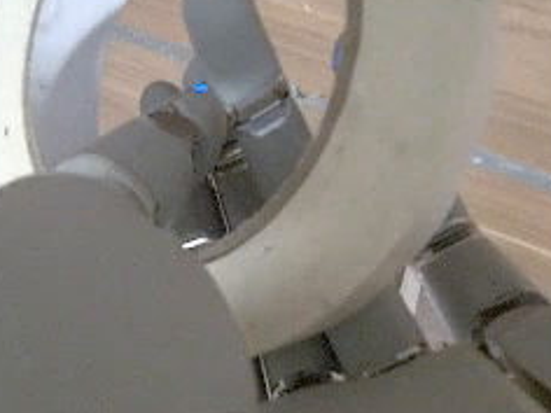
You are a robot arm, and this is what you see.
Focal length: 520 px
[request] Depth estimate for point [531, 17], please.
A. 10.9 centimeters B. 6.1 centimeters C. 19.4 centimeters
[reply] C
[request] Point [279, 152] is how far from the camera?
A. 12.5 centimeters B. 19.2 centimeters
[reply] A
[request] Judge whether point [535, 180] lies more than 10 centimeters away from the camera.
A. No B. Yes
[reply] B
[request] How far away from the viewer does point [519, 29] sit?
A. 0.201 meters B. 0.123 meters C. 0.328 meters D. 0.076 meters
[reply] A
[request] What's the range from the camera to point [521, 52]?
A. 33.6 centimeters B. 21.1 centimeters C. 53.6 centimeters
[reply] B
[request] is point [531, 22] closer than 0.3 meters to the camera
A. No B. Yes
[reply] B
